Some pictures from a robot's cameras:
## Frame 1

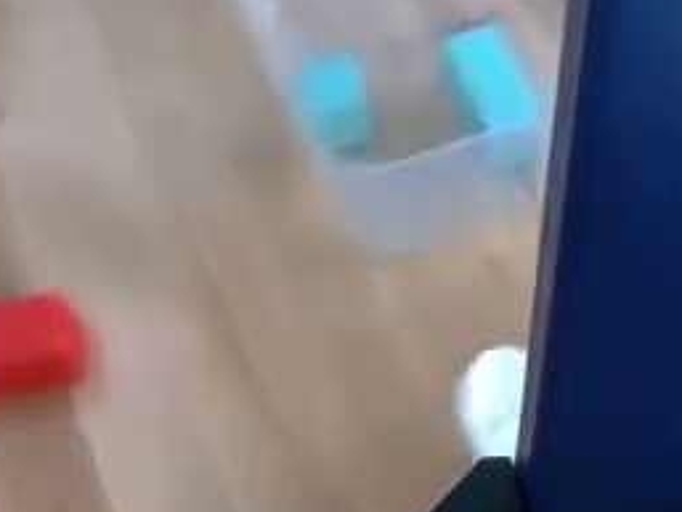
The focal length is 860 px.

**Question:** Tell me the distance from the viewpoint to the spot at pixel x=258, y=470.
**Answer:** 364 millimetres from the camera.

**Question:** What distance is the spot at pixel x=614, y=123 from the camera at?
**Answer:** Depth: 73 millimetres.

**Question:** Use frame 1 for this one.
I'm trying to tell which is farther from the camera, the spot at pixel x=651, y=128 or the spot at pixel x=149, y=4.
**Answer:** The spot at pixel x=149, y=4 is further away.

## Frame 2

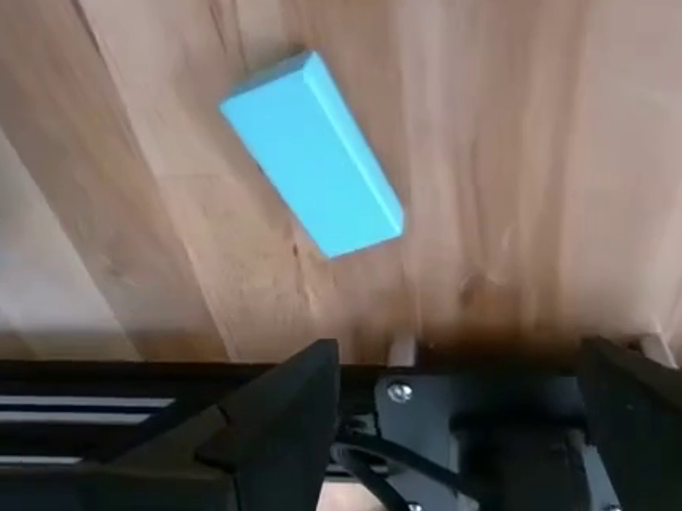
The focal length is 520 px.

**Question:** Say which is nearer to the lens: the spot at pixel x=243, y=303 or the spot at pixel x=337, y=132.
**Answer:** Going with the spot at pixel x=337, y=132.

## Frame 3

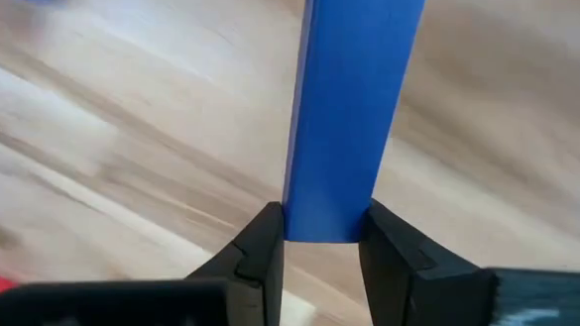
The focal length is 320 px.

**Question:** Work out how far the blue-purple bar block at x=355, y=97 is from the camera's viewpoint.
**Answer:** Estimated at 77 millimetres.

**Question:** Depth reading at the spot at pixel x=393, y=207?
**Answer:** The depth is 160 millimetres.

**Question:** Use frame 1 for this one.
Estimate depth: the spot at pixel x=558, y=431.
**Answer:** It's 84 millimetres away.

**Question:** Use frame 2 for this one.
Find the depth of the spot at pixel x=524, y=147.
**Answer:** That's 160 millimetres.

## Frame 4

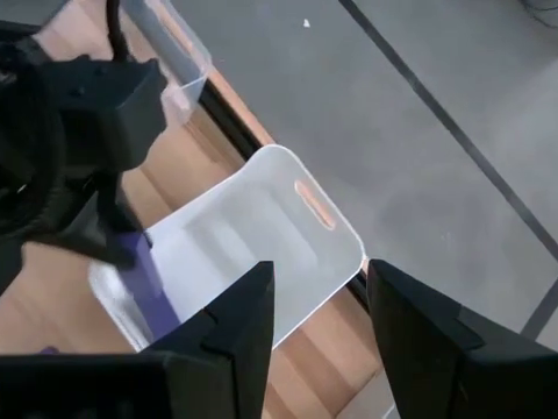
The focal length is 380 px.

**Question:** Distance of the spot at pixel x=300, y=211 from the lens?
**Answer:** 392 millimetres or so.

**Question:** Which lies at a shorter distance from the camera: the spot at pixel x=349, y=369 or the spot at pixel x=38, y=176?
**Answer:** The spot at pixel x=38, y=176.

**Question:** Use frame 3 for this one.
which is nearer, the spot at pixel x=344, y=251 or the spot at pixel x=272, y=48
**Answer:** The spot at pixel x=272, y=48 is the nearer one.

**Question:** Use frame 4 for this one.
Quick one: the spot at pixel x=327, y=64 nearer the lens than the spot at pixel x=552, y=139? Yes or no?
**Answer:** yes

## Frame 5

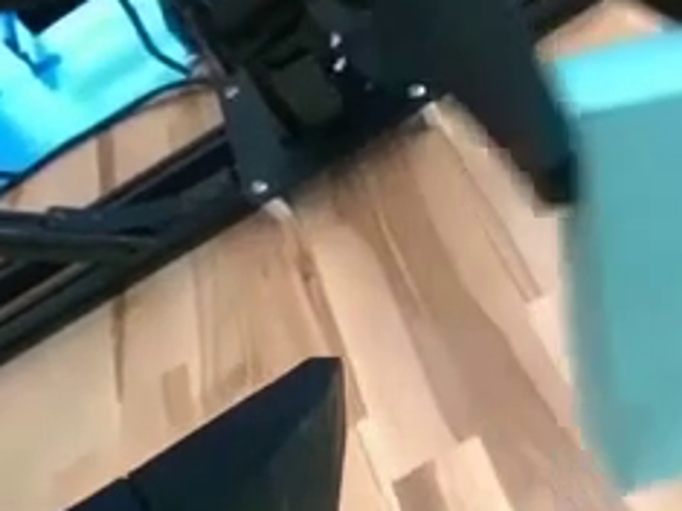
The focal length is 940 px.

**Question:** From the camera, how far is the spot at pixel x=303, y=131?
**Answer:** About 560 millimetres from the camera.

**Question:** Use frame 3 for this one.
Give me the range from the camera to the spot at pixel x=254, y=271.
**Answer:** Estimated at 62 millimetres.

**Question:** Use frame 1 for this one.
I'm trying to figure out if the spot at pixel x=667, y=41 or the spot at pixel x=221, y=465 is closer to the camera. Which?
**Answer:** Closer: the spot at pixel x=667, y=41

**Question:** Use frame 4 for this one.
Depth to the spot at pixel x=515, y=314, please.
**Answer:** 1512 millimetres or so.

